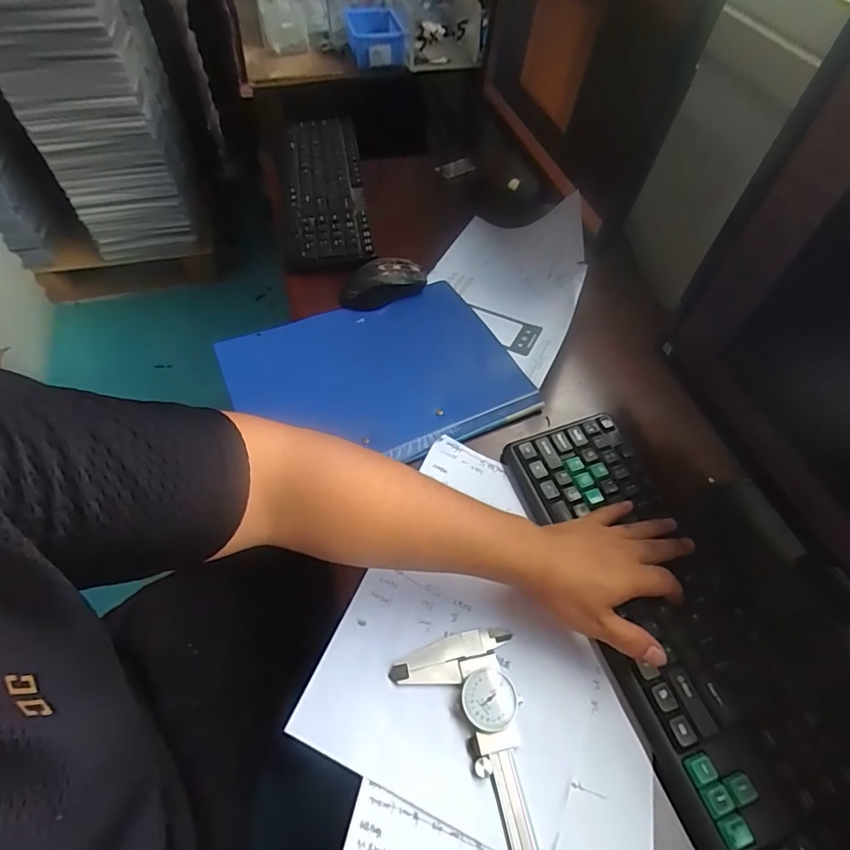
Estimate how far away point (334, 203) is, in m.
0.740
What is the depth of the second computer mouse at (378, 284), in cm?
64.1
